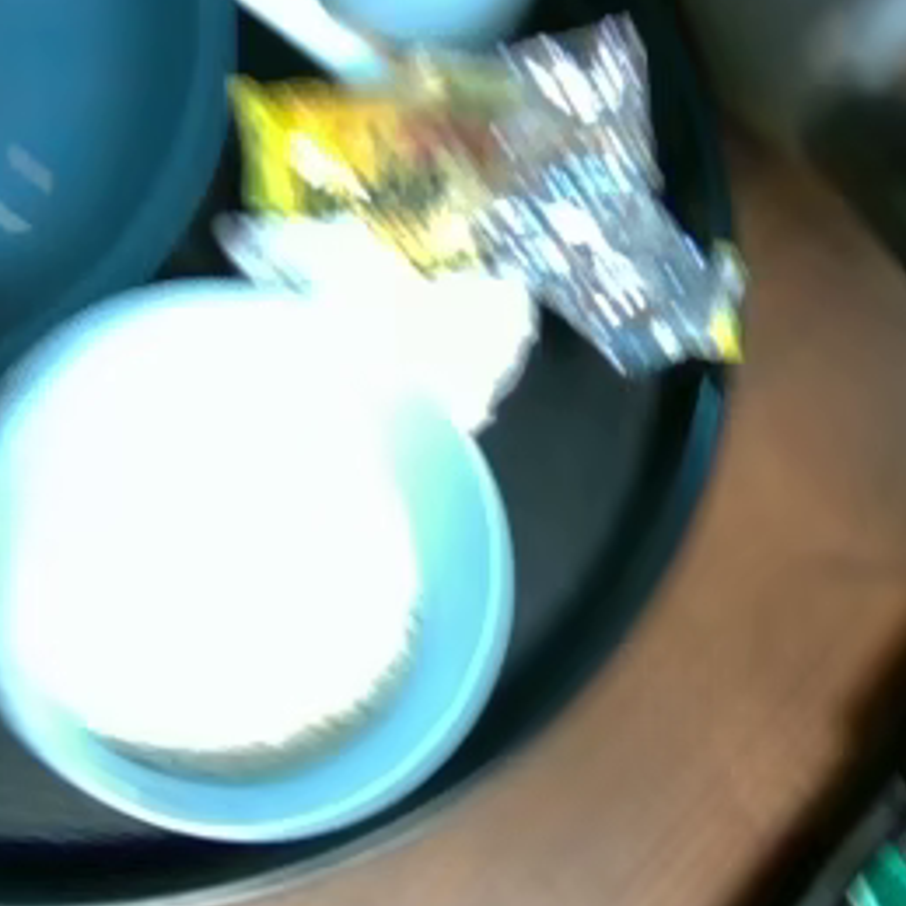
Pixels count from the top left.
From the lens, the bowl is about 260 millimeters away.
The real width of the bowl is roughly 125 millimeters.
